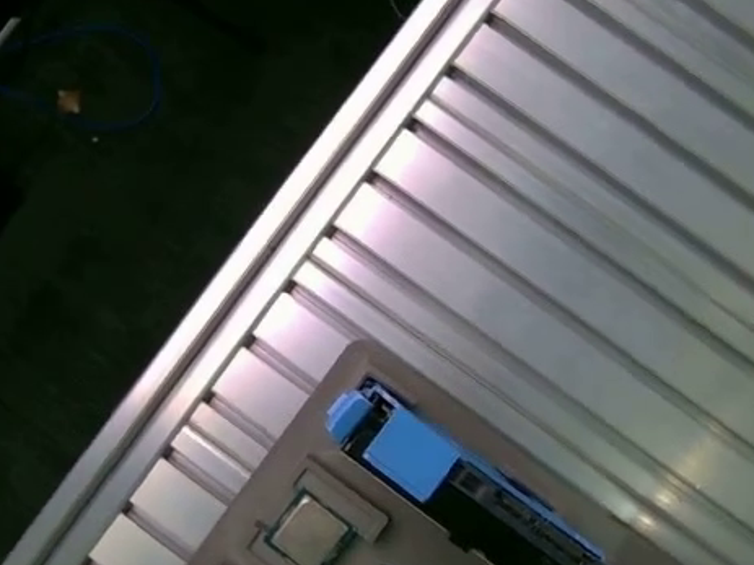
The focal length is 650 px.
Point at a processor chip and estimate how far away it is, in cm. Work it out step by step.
Pixel: (308, 534)
Endpoints: (284, 515), (336, 555)
Apparent span = √((336 - 284)² + (555 - 515)²) = 66 px
Physical span ≈ 3.5 cm
Depth = focal length × physical span / apparent span = 650 × 3.5 / 66 = 34.5 cm
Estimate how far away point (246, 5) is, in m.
1.21
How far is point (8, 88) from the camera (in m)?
1.21
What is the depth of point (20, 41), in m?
1.22
